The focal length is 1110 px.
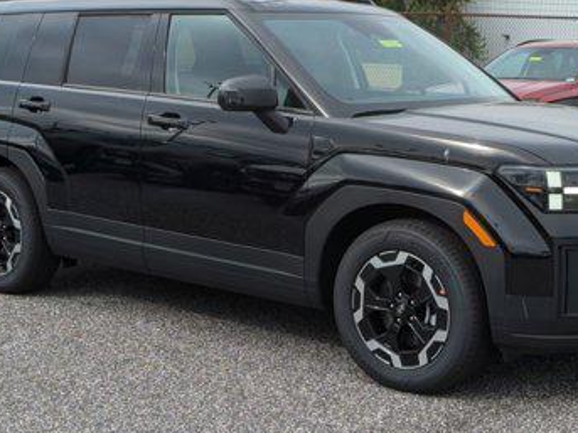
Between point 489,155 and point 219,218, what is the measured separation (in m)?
1.47

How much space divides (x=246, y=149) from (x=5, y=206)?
1949 mm

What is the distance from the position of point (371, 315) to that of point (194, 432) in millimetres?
979

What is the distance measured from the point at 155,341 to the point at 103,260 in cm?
67

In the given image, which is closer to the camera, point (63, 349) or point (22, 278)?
point (63, 349)

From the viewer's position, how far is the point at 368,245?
4.78 meters

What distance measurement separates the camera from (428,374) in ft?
15.2

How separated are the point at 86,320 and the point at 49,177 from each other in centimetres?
83

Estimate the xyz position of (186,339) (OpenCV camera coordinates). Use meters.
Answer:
(-0.52, 0.62, 5.64)

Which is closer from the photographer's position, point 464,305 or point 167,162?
point 464,305

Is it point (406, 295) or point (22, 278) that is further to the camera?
point (22, 278)

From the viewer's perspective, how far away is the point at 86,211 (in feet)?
19.8

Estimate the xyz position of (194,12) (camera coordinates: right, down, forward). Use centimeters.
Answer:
(-49, -105, 571)

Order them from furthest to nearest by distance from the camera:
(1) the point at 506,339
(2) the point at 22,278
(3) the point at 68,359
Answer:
(2) the point at 22,278, (3) the point at 68,359, (1) the point at 506,339

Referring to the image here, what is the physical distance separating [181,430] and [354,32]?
2420 millimetres

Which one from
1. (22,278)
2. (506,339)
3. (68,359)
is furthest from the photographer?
(22,278)

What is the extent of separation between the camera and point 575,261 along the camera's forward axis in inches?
171

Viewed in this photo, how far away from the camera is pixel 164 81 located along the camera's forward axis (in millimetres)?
5756

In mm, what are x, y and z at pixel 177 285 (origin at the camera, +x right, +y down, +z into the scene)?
(-684, 425, 6886)

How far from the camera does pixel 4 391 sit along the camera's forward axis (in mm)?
4794

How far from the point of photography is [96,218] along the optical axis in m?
5.98

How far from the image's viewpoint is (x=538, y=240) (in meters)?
4.37

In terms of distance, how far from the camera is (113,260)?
5.97 m
